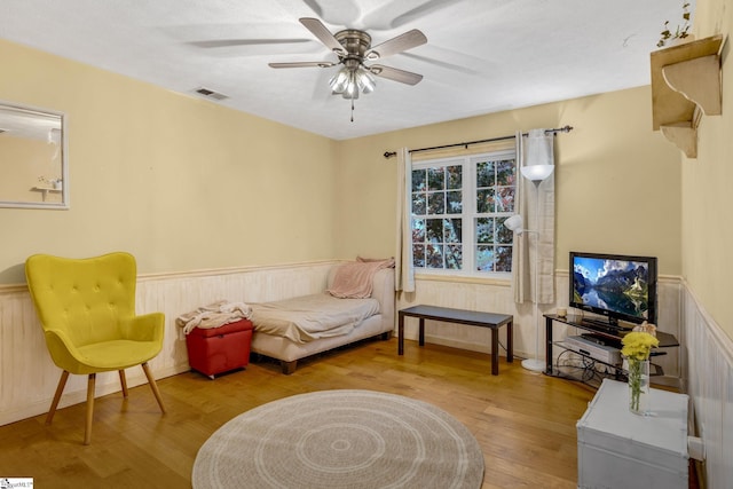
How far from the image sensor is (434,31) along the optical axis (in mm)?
2598

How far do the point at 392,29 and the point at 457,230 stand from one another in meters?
2.55

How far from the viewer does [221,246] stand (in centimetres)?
409

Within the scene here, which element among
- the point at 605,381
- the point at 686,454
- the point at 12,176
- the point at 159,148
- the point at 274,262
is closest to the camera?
the point at 686,454

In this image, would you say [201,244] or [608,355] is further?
[201,244]

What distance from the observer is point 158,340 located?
286cm

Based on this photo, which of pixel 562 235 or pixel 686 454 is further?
pixel 562 235

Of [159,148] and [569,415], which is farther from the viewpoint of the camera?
[159,148]

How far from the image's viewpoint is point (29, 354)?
2824 mm

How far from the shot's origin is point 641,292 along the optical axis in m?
3.05

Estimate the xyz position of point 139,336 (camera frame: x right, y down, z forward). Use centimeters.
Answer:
(-174, 70, 300)

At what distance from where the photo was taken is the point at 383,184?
5.12m

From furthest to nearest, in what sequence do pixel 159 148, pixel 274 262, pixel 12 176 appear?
pixel 274 262
pixel 159 148
pixel 12 176

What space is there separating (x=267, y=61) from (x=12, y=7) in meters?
1.51

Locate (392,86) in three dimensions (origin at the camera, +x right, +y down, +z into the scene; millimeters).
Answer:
(232, -1421, 3527)

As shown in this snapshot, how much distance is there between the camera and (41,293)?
2648 millimetres

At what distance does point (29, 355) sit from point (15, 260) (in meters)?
0.69

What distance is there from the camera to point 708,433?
1.54 metres

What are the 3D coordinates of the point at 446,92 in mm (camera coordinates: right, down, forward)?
(744, -1423, 3664)

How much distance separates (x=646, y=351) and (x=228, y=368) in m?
3.16

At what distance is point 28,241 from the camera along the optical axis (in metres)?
2.82

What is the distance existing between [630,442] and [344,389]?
2.11 m

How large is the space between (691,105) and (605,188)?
2052 millimetres
